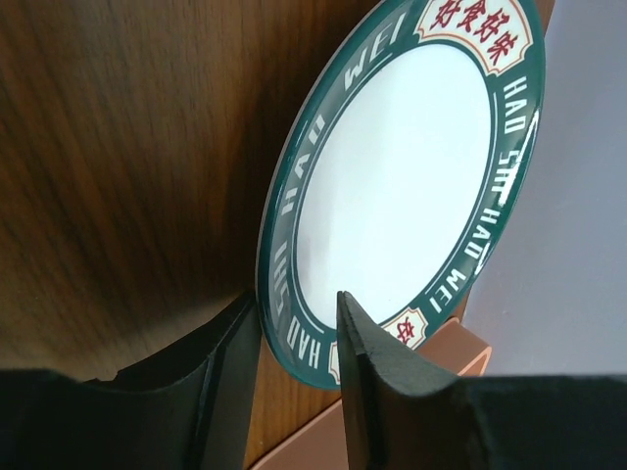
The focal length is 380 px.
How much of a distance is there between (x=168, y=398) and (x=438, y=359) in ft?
0.873

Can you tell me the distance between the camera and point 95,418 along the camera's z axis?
0.144ft

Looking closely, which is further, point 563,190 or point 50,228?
point 563,190

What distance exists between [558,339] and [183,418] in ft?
1.017

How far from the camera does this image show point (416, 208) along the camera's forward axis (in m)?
0.201

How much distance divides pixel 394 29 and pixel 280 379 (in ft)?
0.527

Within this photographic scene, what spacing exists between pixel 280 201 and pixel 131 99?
48mm

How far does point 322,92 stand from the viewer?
4.21 inches

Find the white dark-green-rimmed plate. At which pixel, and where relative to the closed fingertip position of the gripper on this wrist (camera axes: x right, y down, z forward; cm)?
[402, 176], offset (4.7, -5.4, 3.3)

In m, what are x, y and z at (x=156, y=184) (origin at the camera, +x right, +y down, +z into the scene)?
(-0.048, -0.016, 0.112)

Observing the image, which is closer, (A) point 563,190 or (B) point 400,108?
(B) point 400,108

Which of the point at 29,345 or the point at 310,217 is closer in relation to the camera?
the point at 29,345

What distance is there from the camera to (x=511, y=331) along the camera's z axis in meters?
0.319

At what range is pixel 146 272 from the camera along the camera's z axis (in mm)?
122

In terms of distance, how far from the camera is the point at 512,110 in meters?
0.198

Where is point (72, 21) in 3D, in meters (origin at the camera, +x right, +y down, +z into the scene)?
(-0.056, -0.049, 0.085)

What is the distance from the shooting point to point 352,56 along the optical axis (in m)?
0.107

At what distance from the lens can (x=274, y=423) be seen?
0.204 metres
